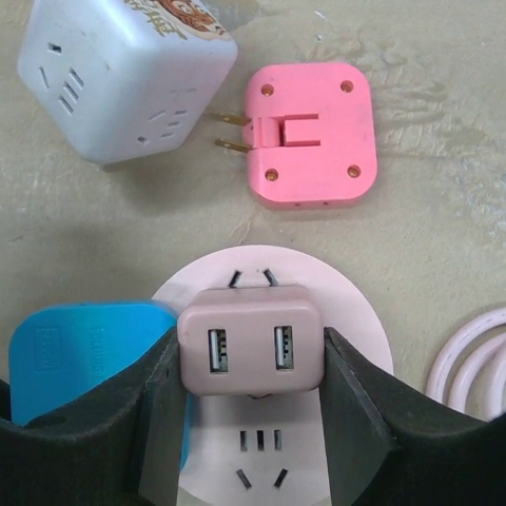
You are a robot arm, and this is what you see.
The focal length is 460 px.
If we keep only the pixel columns to the left of the pink square plug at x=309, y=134's center, is the white cube adapter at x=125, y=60's center kept?
[A] yes
[B] no
A
To grab the white cube adapter from the side while staying clear of the pink square plug, approach from its left or right side, camera's view?
[A] right
[B] left
B
